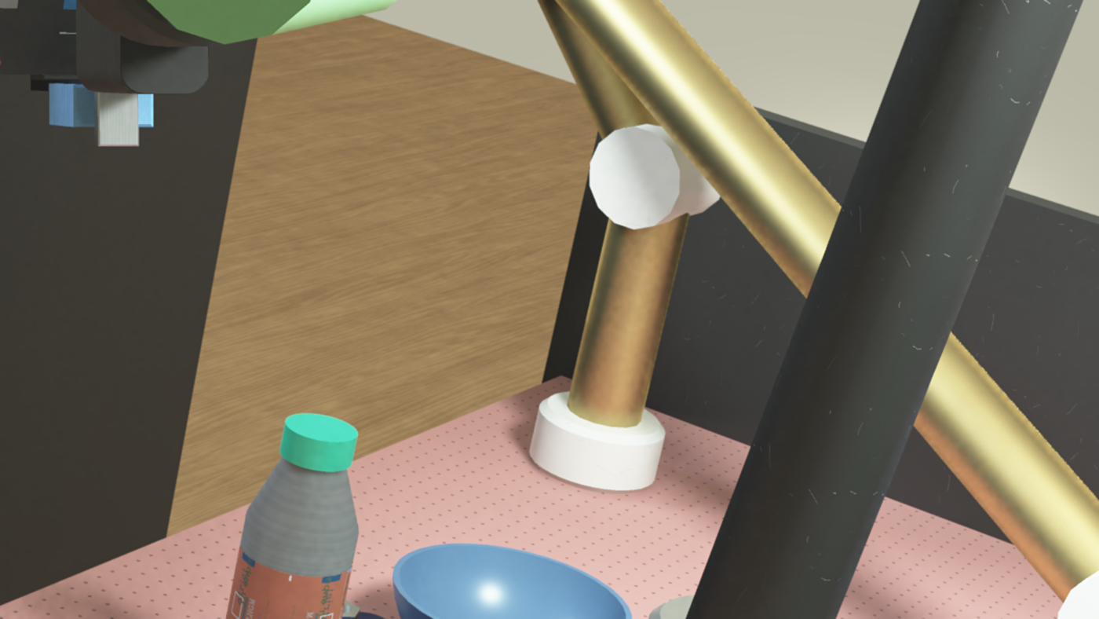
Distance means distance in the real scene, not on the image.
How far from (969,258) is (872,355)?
0.140 ft

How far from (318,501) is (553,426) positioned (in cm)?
41.2

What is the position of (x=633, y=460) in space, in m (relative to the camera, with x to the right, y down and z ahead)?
(0.047, 0.083, 1.491)

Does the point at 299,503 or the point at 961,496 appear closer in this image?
the point at 299,503

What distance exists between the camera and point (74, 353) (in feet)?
5.546

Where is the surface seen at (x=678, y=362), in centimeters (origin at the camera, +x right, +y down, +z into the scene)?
(7.8, 3.2, 163.7)

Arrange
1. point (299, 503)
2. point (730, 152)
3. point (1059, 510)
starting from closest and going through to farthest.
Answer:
point (299, 503), point (1059, 510), point (730, 152)

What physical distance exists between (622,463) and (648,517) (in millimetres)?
35

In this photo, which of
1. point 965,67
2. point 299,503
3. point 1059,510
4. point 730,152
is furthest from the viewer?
point 730,152

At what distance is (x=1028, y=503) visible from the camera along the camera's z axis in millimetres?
1218

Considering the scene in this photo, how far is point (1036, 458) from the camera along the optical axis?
1228mm

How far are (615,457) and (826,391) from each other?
0.637 meters

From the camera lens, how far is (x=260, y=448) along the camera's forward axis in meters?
3.491

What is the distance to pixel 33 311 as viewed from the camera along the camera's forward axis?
163.7 centimetres

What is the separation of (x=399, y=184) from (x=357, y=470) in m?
3.445

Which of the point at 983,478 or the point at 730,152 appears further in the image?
the point at 730,152

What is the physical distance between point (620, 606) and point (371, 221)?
11.128 ft

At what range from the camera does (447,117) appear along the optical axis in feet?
17.894

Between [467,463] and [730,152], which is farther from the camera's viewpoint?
[467,463]

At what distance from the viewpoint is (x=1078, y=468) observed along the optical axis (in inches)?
60.28

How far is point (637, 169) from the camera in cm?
144.7

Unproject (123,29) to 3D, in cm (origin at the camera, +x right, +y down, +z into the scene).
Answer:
(-12.5, -8.2, 79.4)

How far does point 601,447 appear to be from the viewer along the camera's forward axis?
148.3 centimetres
